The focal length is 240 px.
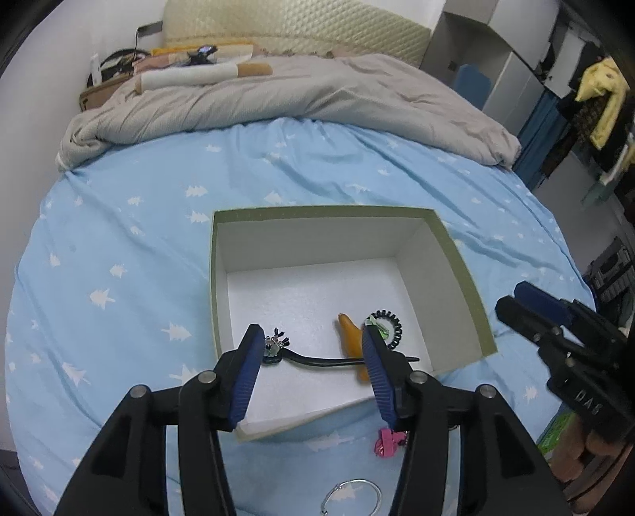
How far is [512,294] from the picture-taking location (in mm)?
362

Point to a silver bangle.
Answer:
(351,495)

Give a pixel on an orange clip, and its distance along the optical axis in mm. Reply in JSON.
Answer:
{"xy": [349, 331], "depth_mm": 263}

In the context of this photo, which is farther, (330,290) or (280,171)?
(280,171)

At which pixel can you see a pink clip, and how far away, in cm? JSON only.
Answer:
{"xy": [385, 441], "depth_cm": 20.5}

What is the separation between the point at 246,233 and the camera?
9.03 inches

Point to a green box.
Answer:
(214, 278)

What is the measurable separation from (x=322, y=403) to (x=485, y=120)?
46.09 inches

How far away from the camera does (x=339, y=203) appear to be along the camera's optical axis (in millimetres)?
390

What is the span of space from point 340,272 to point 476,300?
175 mm

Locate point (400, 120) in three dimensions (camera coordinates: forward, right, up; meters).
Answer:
(0.555, 0.242, 0.404)

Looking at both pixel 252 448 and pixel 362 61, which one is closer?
pixel 252 448

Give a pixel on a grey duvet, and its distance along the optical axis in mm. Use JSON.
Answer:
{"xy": [277, 103], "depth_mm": 474}

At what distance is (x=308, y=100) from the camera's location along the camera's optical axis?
49.7 centimetres

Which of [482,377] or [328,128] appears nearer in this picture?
[482,377]

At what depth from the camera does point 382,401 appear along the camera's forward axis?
3.03 inches

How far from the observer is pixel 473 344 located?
0.21 m

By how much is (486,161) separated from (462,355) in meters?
0.82

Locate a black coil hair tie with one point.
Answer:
[393, 323]

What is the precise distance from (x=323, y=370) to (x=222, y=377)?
19.8 centimetres

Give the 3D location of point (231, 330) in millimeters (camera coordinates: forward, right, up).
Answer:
(251, -88, -69)

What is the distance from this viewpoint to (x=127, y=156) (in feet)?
1.23

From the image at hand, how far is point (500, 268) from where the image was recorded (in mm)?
402
